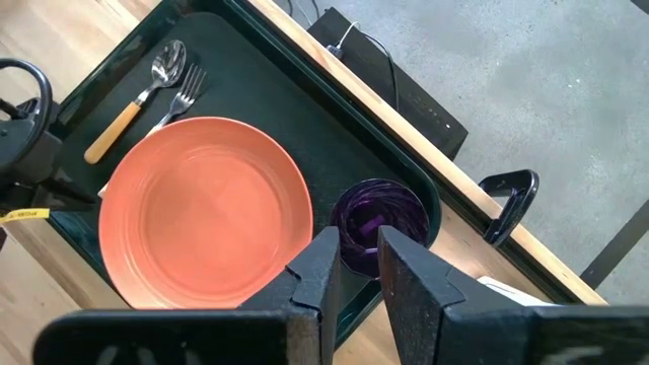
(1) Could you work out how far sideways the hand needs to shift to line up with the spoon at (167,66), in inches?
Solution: Just about 8.6 in to the left.
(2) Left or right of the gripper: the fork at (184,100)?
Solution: The answer is left.
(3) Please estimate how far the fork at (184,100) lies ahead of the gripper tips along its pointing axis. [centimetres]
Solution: About 33.4 cm along the axis.
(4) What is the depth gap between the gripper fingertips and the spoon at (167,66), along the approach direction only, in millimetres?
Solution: 345 mm forward.
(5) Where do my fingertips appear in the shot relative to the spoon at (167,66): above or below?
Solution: In the shot, the fingertips are below the spoon at (167,66).
